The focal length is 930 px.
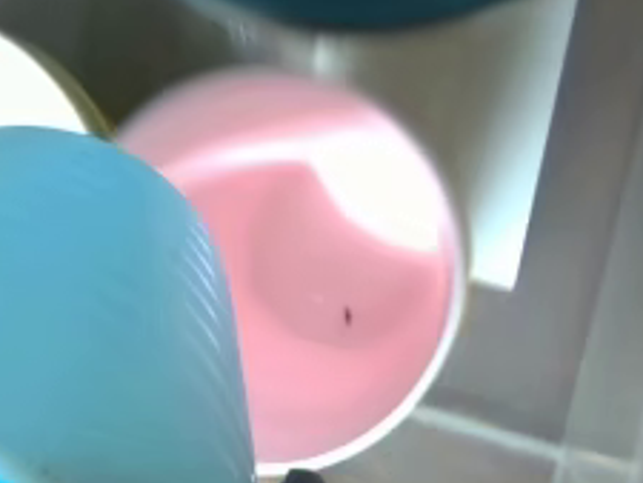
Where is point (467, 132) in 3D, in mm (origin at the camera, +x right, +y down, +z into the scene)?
(41, -31, 270)

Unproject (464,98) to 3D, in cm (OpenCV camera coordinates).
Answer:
(4.0, -4.1, 26.9)

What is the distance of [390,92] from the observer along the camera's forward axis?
27.4 centimetres

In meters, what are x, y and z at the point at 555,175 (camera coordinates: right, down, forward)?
(0.065, -0.019, 0.266)

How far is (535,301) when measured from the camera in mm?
268

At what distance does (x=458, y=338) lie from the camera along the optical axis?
27.3 centimetres

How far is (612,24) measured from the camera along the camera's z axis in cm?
26.1

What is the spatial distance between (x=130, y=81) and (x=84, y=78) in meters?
0.016

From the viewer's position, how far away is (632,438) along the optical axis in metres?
0.264

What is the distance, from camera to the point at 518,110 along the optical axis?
0.871 feet

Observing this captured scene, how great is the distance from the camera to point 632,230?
26.2 cm

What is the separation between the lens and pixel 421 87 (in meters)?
0.272

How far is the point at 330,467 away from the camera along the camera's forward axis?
28.2cm

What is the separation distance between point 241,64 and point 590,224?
11.3 cm

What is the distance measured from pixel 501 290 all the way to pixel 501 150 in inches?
1.57
